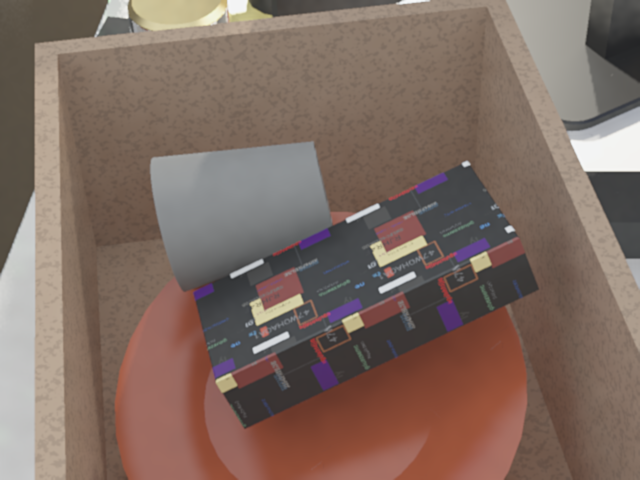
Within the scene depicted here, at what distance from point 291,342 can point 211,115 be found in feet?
0.79

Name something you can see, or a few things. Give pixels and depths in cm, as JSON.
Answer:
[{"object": "box", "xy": [361, 294], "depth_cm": 68.4}]

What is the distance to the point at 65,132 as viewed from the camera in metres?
0.80

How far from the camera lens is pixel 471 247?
67.8 cm

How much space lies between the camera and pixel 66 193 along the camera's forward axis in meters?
0.76

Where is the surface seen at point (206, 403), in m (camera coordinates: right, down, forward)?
(-0.065, 0.094, 0.758)

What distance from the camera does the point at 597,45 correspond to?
1.06m

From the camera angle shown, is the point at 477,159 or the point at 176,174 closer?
the point at 176,174

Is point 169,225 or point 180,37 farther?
point 180,37

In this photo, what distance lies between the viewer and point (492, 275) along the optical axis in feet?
2.23

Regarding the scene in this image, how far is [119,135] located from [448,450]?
31.0cm

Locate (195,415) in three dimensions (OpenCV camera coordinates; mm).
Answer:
(-71, 101, 753)

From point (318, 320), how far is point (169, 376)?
12.5 centimetres

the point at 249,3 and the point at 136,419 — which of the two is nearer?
the point at 136,419

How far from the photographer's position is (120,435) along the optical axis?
742 millimetres

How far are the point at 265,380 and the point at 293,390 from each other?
0.02m

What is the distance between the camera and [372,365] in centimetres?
69.2

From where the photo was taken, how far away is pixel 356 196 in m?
0.94
